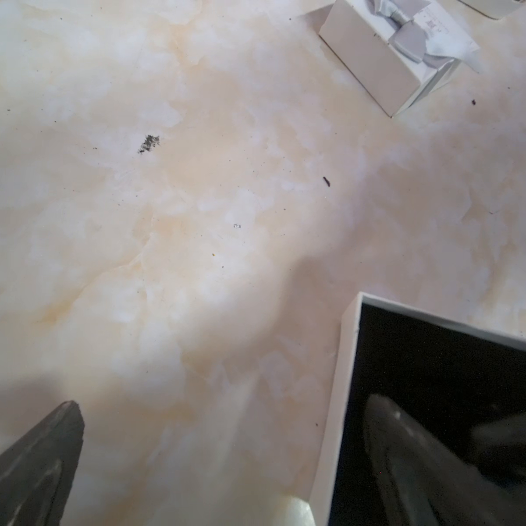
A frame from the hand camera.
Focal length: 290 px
Question: Sideways distance, fingertips to the box @ [356, 31]? Report lengths in inches.
Answer: 3.4 inches to the right.

Question: I'm the arm. In my wrist camera, how far is the box @ [356, 31] above or below where I'm pointing? Report lengths in inches.
Answer: 4.7 inches up.

Question: how far do the fingers have to go forward to get to the box @ [356, 31]
Report lengths in inches.
Answer: 6.4 inches.

